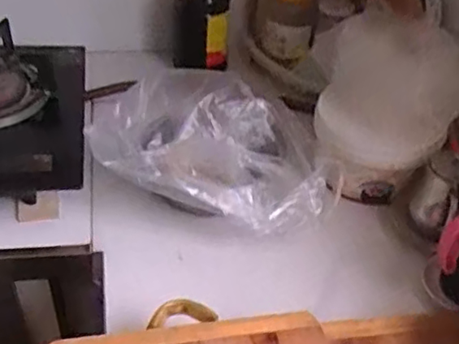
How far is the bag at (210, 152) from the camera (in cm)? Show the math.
Edge pixels: (97, 107), (327, 206)
Real size ≈ 36.9 cm
Apparent size = √((327 - 97)² + (206 - 107)²) = 250 px
Focal length ≈ 590 px
Distance from the camera = focal length × real size / apparent size = 590 × 36.9 / 250 = 87.1 cm
